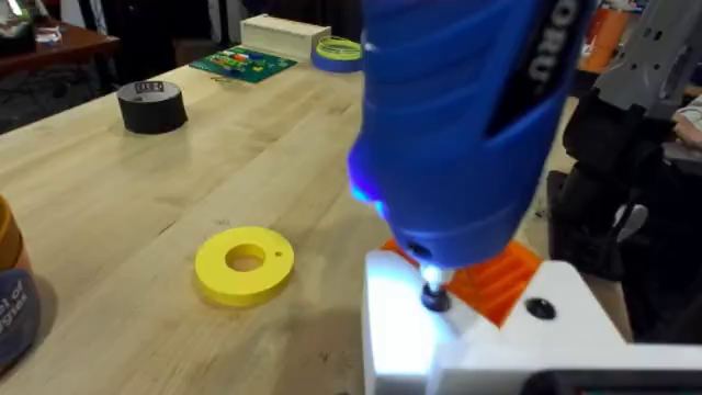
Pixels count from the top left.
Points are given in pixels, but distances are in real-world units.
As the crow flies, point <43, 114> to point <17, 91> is 17.2in.
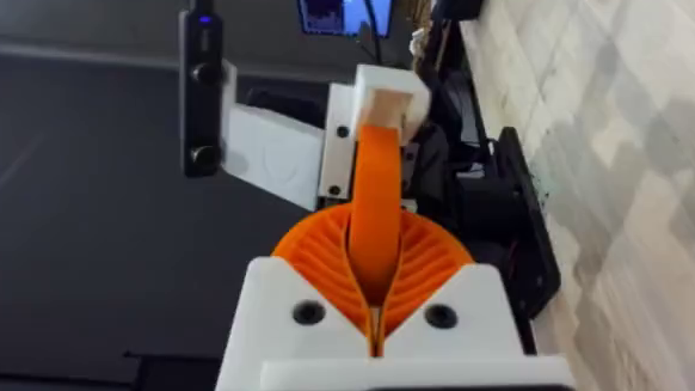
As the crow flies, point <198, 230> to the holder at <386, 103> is 105.0in.
